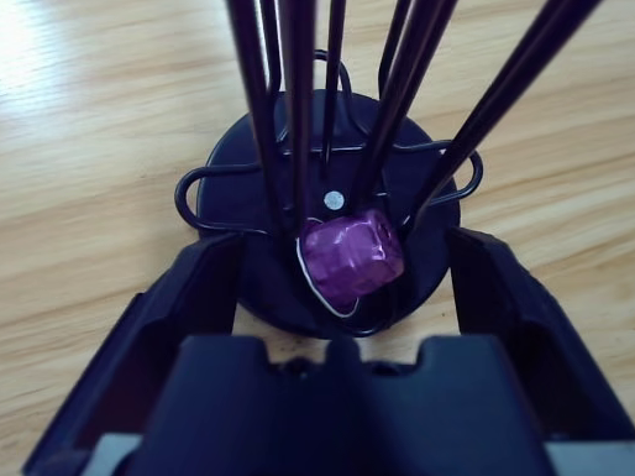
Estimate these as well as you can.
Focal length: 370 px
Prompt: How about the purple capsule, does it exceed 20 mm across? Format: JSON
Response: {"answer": true}

